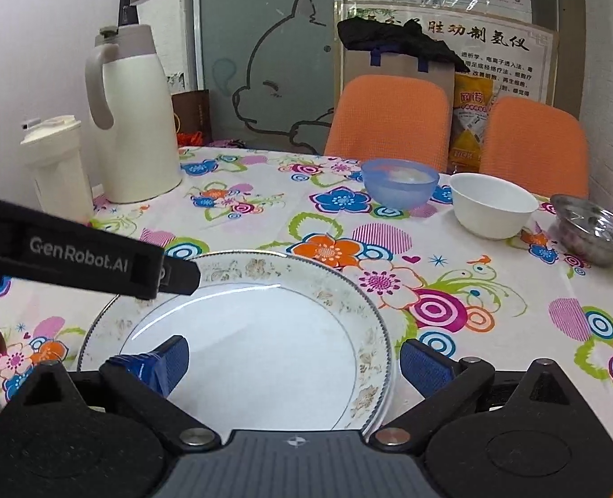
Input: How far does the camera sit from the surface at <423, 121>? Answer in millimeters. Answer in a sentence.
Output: In camera coordinates, the surface at <423, 121> has a depth of 855 mm.
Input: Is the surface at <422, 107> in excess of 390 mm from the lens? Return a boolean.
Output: true
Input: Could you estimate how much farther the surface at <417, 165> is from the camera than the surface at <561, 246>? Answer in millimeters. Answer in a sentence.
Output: The distance from the camera to the surface at <417, 165> minus the distance to the surface at <561, 246> comes out to 98 mm.
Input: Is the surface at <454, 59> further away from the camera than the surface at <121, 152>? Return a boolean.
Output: true
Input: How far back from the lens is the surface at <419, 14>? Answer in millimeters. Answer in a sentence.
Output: Seen from the camera, the surface at <419, 14> lies at a depth of 1067 mm.
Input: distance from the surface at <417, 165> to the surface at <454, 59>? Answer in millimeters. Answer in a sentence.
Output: As the crow flies, the surface at <417, 165> to the surface at <454, 59> is 879 mm.
